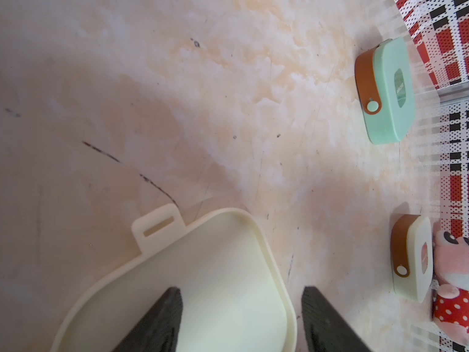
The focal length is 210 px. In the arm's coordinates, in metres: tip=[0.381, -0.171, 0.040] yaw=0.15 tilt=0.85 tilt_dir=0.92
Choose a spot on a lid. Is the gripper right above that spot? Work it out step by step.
Lid: pixel (238, 322)
Going straight down, the gripper lands at: (212, 282)
Error right in the picture ~ 0.017 m
Error up in the picture ~ -0.025 m
Picture right, in the arm's axes = (cos(yaw), sin(yaw)) = (cos(0.15), sin(0.15)) = (0.989, 0.149)
Picture up, in the arm's axes = (-sin(yaw), cos(yaw)) = (-0.149, 0.989)
Move = error right * picture right + error up * picture up = 0.017 * (0.989, 0.149) + (-0.025) * (-0.149, 0.989) = (0.021, -0.022) m
Goal = tip + move = (0.381, -0.171) + (0.021, -0.022) = (0.402, -0.193) m
Length of the move = sqrt(0.021**2 + (-0.022)**2) = 0.030 m
Lined up (within 0.02 m)? 0.030 >= 0.02, so no
